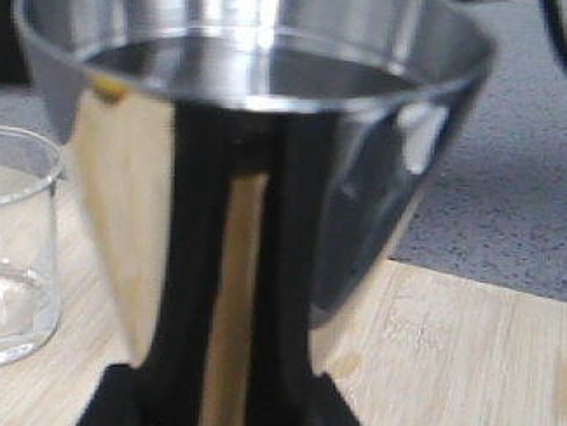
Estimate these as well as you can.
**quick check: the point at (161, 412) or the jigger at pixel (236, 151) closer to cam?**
jigger at pixel (236, 151)

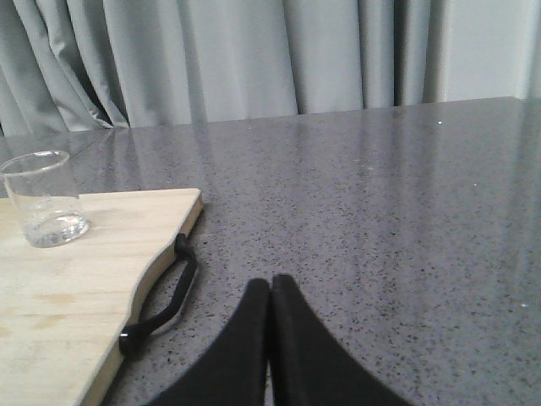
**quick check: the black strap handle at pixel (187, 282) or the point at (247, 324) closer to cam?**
point at (247, 324)

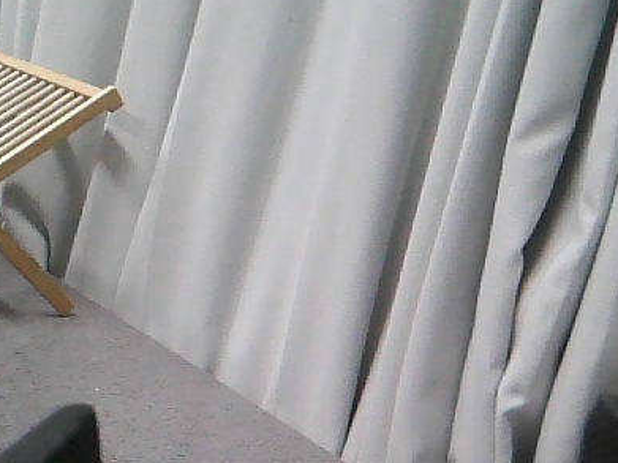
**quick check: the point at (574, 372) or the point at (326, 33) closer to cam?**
point at (574, 372)

